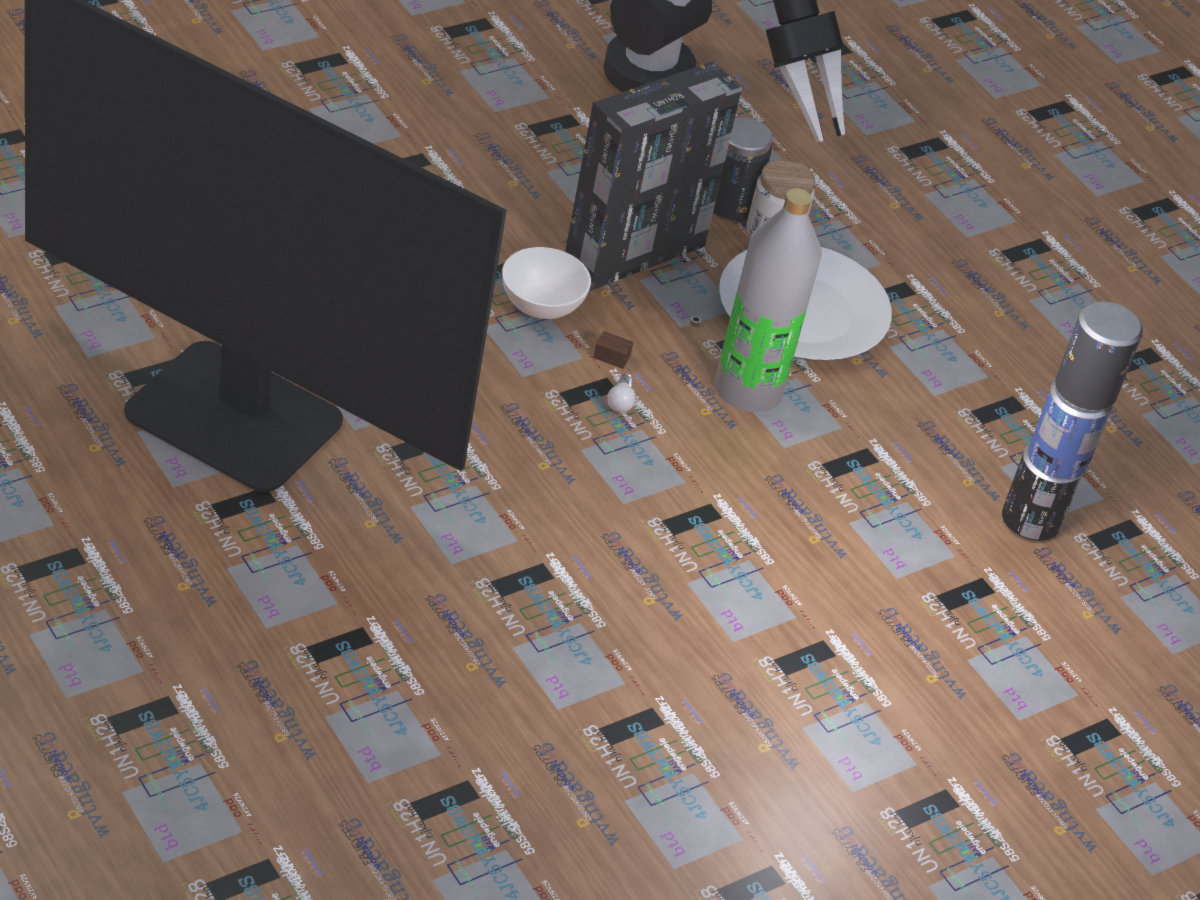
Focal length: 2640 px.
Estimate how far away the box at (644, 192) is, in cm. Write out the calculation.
Real size: about 27.7 cm
Edge pixels: (625, 276), (672, 75)
Size in the image = sqrt((672 - 625)^2 + (276 - 75)^2) = 206 px
Distance from the camera = focal length * real size / size in the image = 2640 * 27.7 / 206 = 355.0 cm
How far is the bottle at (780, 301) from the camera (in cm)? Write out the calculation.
Real size: about 8.7 cm
Edge pixels: (737, 291), (806, 308)
Size in the image = sqrt((806 - 737)^2 + (308 - 291)^2) = 71 px
Distance from the camera = focal length * real size / size in the image = 2640 * 8.7 / 71 = 323.5 cm
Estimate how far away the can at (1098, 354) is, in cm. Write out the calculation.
Real size: about 12.7 cm
Edge pixels: (1078, 407), (1118, 304)
Size in the image = sqrt((1118 - 1078)^2 + (407 - 304)^2) = 110 px
Distance from the camera = focal length * real size / size in the image = 2640 * 12.7 / 110 = 304.8 cm
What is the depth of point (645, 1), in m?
3.610
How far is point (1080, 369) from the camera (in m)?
3.012
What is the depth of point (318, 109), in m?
3.584
